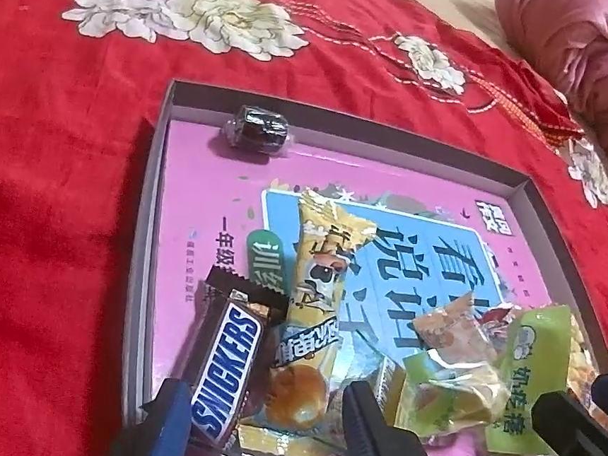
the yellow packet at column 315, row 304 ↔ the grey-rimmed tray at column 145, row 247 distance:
3.0in.
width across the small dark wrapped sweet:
1.5in.
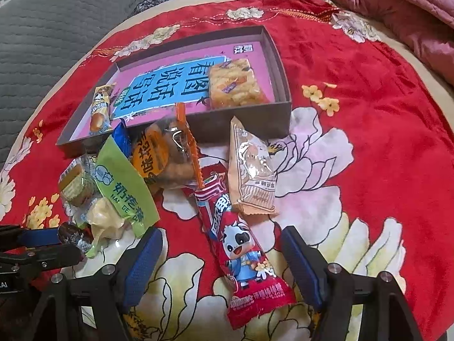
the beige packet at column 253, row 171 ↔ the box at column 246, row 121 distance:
1.9in.
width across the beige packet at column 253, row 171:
1.3in.
